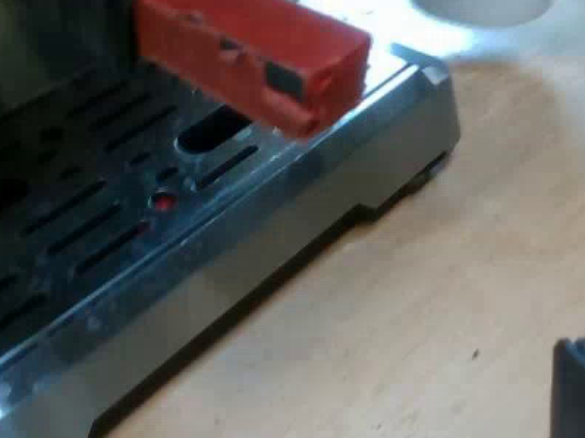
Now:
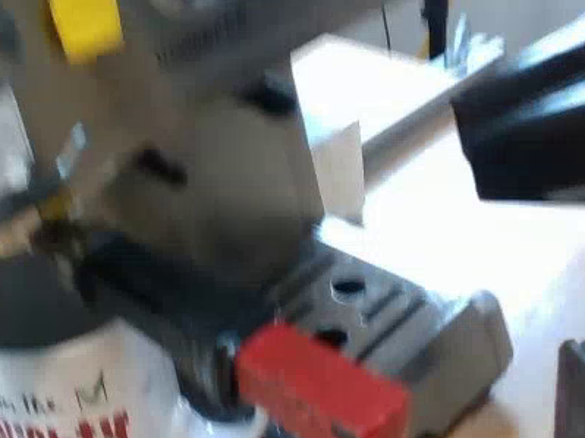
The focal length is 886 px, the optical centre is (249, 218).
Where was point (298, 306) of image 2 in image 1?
hidden
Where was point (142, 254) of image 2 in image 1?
out of view
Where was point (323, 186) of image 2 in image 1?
out of view
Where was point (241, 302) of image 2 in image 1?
out of view
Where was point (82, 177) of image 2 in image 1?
out of view
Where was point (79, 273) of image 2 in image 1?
out of view
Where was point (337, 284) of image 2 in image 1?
hidden
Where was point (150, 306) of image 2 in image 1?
out of view
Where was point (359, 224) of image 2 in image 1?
hidden
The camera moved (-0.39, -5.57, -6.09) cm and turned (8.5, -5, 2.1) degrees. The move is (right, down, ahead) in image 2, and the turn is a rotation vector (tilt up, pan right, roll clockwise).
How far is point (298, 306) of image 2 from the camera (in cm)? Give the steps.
Same point in image 1: hidden, so can't triangulate
Depth ≈ 48.1 cm
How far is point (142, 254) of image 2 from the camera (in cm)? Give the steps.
Same point in image 1: out of view, so can't triangulate
Depth ≈ 28.3 cm
